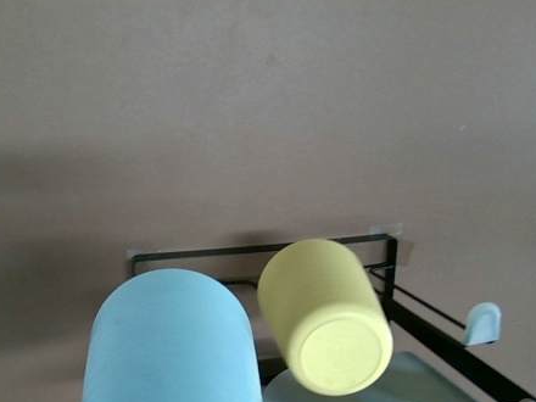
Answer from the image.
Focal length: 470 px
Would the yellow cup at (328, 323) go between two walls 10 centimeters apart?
Yes
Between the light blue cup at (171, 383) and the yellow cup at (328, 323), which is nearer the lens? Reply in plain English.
The light blue cup is nearer.
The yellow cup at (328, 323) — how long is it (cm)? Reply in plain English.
Estimated 10.0 centimeters.
